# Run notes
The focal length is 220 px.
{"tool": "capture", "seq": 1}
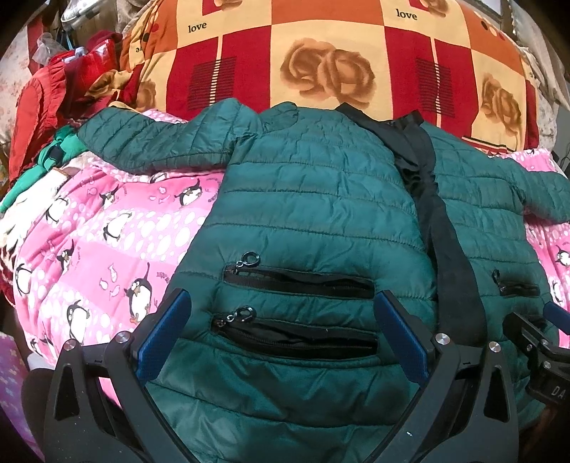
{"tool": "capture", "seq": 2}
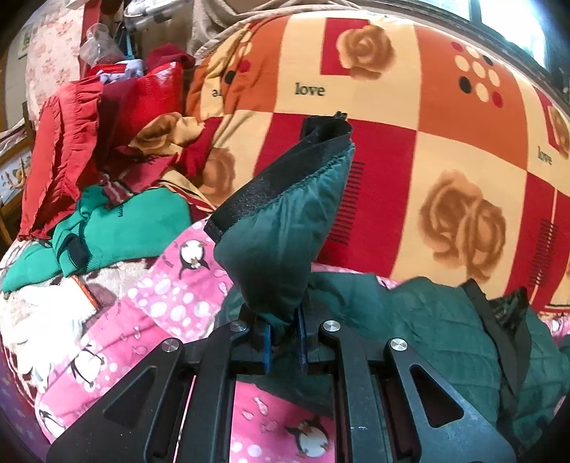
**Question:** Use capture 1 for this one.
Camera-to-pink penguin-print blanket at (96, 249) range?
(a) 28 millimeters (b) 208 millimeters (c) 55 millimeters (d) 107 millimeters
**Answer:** b

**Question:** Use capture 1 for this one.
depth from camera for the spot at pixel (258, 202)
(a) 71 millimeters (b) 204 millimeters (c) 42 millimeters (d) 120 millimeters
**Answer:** b

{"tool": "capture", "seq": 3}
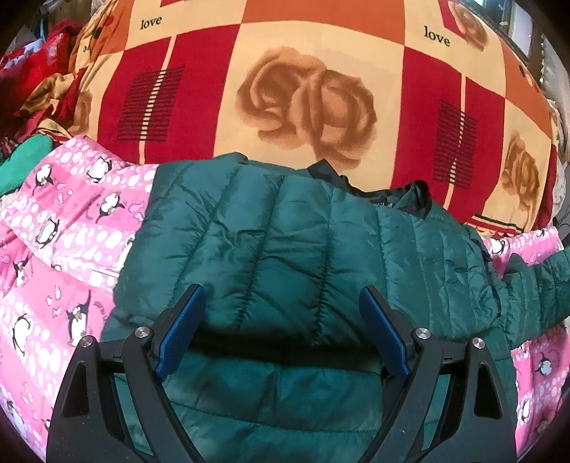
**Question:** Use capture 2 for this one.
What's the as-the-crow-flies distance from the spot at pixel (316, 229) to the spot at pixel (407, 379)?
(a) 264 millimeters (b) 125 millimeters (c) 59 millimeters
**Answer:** c

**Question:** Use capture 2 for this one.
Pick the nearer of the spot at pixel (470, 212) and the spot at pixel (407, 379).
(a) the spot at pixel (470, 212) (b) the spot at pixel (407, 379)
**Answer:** b

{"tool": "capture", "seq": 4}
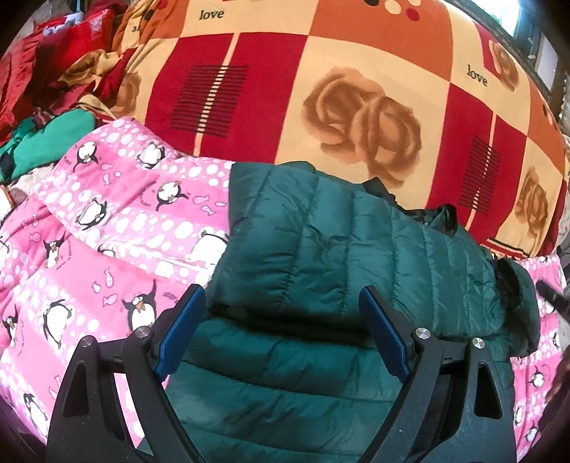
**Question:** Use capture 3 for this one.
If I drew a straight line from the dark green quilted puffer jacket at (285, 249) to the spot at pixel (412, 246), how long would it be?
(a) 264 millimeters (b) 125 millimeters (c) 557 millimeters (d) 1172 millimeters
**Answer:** b

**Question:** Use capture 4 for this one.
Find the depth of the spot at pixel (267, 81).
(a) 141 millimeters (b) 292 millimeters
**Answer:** b

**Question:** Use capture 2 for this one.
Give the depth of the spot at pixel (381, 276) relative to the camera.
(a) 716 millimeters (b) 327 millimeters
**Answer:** b

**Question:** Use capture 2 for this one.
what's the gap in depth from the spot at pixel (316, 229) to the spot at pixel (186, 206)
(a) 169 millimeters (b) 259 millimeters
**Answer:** b

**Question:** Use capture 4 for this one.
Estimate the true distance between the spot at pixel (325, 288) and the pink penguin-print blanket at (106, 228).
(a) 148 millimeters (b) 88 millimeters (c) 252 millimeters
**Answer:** c

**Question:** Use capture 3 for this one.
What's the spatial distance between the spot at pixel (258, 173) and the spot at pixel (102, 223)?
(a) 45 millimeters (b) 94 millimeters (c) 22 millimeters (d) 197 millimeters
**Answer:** d

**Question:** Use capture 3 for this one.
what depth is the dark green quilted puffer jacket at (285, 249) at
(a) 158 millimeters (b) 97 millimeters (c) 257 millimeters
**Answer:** a

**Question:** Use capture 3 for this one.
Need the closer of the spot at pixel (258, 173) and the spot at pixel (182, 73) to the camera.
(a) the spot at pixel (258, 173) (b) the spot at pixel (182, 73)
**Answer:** a

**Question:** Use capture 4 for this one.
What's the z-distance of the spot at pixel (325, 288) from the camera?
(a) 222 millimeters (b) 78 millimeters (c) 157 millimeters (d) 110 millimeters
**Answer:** c

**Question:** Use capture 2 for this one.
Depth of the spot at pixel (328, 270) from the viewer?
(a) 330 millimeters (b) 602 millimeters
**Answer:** a

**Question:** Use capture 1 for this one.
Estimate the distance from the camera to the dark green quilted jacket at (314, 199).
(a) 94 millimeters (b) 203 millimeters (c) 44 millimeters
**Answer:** b

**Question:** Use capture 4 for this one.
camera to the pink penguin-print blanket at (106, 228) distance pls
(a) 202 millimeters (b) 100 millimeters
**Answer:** a

